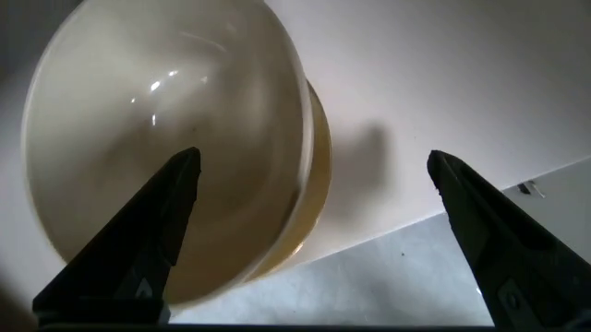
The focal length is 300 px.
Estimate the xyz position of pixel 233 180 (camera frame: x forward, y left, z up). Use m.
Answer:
(0.174, 0.035, -0.009)

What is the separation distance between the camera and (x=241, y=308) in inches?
26.14

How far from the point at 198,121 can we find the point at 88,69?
61 millimetres

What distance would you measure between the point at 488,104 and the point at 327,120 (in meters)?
0.10

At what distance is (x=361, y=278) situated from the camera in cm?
59.8

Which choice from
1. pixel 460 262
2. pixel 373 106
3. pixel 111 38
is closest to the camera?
pixel 111 38

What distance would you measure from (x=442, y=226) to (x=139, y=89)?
555 mm

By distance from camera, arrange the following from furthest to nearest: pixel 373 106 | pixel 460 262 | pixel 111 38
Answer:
pixel 460 262, pixel 373 106, pixel 111 38

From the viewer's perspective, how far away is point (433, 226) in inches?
22.33

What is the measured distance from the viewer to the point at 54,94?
0.16m

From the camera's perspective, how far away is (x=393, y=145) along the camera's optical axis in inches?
7.75

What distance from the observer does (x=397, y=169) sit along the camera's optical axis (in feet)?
0.64

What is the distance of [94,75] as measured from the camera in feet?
0.53

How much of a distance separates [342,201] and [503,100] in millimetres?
115

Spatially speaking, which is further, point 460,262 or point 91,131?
point 460,262

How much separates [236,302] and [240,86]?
0.62 meters

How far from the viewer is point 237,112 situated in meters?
0.17

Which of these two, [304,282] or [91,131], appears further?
[304,282]

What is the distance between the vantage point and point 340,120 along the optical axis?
0.681 ft

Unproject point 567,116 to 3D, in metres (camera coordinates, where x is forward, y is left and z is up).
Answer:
(0.171, -0.154, 0.028)

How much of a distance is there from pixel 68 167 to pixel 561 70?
11.02 inches

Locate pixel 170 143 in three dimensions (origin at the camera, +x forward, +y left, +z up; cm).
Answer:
(18.3, 7.5, 1.3)

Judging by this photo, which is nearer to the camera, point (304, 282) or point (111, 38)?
point (111, 38)
